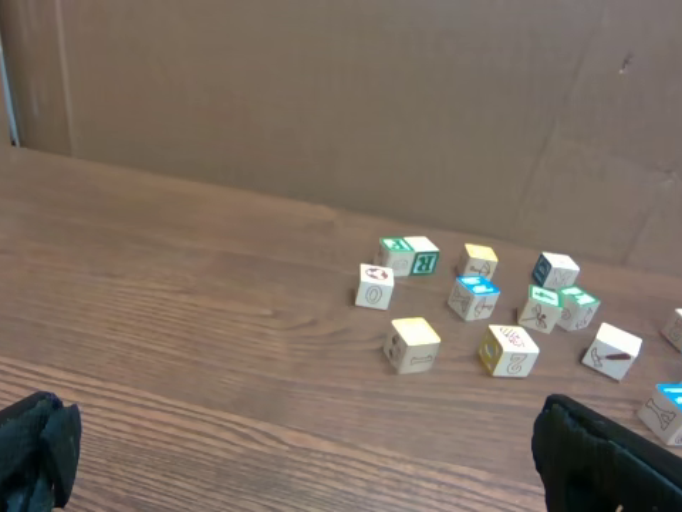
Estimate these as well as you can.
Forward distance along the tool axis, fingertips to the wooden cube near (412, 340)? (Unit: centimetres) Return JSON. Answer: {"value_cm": 21.4}
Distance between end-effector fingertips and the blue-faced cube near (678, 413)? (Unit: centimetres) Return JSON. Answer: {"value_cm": 36.2}
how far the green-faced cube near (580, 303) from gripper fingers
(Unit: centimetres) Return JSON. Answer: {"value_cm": 42.6}
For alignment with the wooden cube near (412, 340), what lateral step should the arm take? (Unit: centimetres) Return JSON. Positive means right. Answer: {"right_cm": 9.3}
